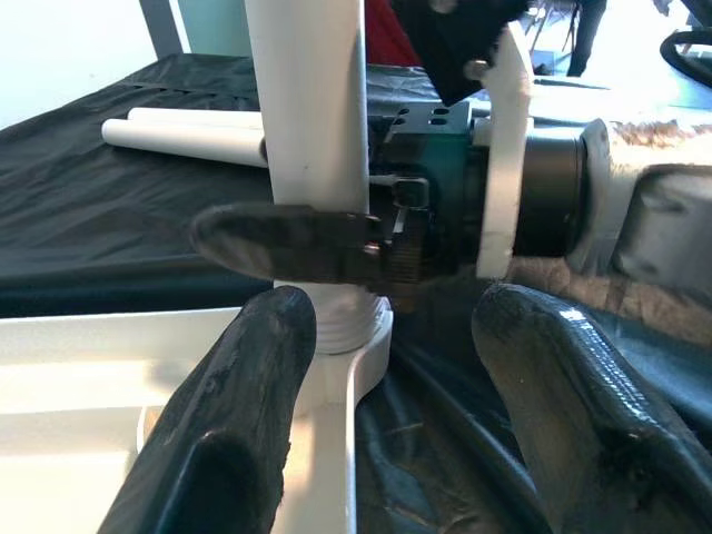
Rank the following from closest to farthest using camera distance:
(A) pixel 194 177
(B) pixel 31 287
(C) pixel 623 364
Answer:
(C) pixel 623 364, (B) pixel 31 287, (A) pixel 194 177

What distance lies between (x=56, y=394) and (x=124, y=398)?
3.7cm

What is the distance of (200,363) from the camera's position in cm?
7.2

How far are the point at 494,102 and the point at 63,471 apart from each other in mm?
226

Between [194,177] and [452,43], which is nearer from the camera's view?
[452,43]

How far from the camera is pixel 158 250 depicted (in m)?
0.327

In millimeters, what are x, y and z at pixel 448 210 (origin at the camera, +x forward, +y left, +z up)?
(146, -29, 19)

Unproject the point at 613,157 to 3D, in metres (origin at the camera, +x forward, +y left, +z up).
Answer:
(0.128, -0.072, 0.032)

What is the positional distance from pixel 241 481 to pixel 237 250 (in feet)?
0.309

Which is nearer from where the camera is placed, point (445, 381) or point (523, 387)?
point (523, 387)

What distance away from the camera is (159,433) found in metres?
0.062

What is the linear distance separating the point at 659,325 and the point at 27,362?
35.5 centimetres

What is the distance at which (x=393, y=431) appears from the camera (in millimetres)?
214

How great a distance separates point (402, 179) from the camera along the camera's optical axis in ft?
0.473

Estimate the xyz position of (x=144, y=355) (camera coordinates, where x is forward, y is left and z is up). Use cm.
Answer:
(23.6, 11.4, -4.6)

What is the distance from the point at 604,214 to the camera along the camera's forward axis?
0.135m

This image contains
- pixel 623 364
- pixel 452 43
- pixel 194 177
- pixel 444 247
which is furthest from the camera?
pixel 194 177

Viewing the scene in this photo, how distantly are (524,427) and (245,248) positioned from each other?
9.9 centimetres

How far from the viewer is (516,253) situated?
0.155 metres

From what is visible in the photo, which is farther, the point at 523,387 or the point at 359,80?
the point at 359,80

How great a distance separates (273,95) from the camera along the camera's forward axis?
14.1 cm

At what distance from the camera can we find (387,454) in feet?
0.672

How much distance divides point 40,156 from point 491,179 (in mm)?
536
